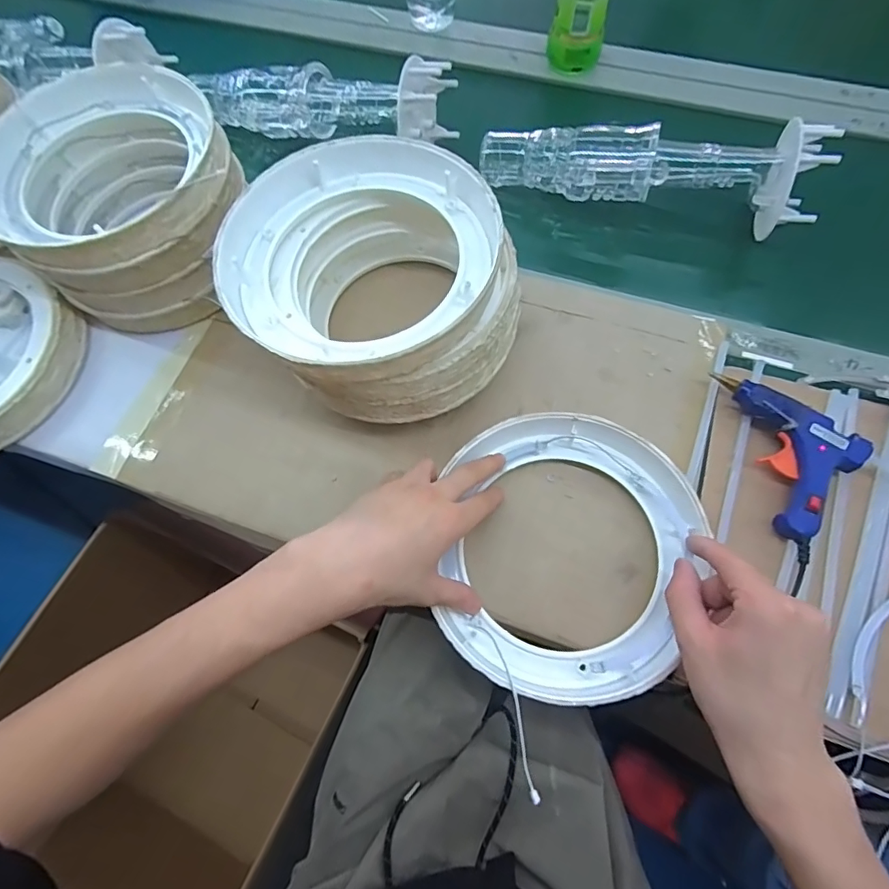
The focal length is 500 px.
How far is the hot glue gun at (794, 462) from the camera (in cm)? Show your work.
Edge pixels: (715, 373), (795, 597)
Real span ≈ 19.4 cm
Apparent span = √((795 − 715)² + (597 − 373)²) = 238 px
Distance = focal length × real span / apparent span = 500 × 19.4 / 238 = 40.8 cm
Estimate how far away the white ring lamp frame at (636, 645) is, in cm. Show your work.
Edge pixels: (571, 413), (571, 705)
Real span ≈ 22.8 cm
Apparent span = 705 − 413 = 292 px
Distance = focal length × real span / apparent span = 500 × 22.8 / 292 = 39.0 cm
